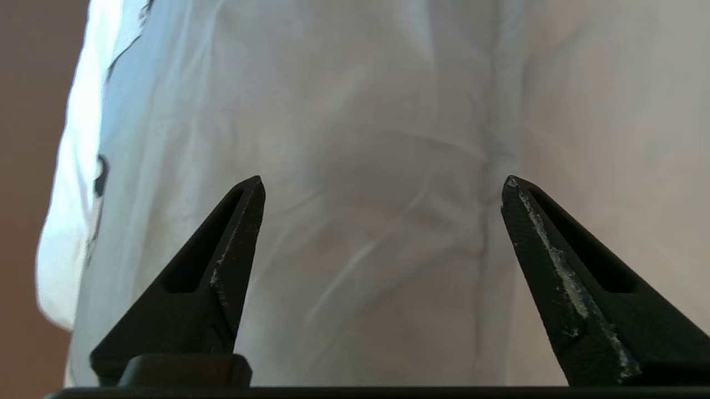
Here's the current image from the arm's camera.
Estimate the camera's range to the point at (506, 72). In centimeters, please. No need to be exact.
25 centimeters
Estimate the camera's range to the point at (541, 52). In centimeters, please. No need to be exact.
24 centimeters
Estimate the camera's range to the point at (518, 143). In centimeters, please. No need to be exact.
24 centimeters
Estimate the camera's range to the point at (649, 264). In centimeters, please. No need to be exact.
19 centimeters
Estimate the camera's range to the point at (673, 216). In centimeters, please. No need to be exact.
19 centimeters
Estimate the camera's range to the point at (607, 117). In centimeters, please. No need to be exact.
21 centimeters
